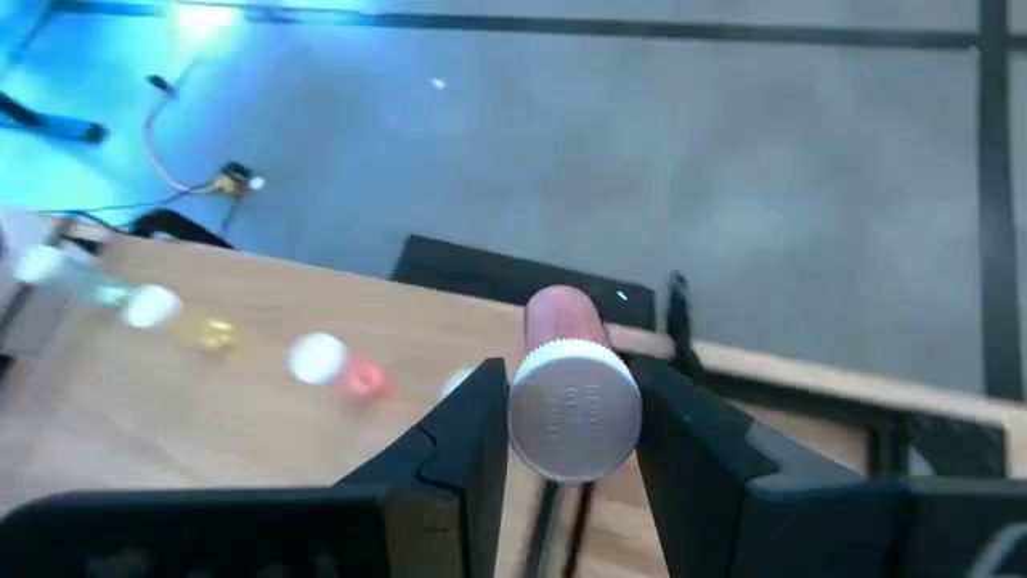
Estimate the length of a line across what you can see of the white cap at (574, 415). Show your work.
True size ≈ 2.6 cm
Opposite edges: (574, 339), (574, 482)
Size in the image = 482 − 339 = 143 px
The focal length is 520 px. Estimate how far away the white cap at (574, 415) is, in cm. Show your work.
Distance from the camera = focal length × true size / size in the image = 520 × 2.6 / 143 = 9.5 cm
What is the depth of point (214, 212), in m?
1.693
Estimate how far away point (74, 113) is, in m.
2.034
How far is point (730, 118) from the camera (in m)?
1.460
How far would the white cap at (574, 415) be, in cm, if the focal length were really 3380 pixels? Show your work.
Distance from the camera = focal length × true size / size in the image = 3380 × 2.6 / 143 = 61.5 cm
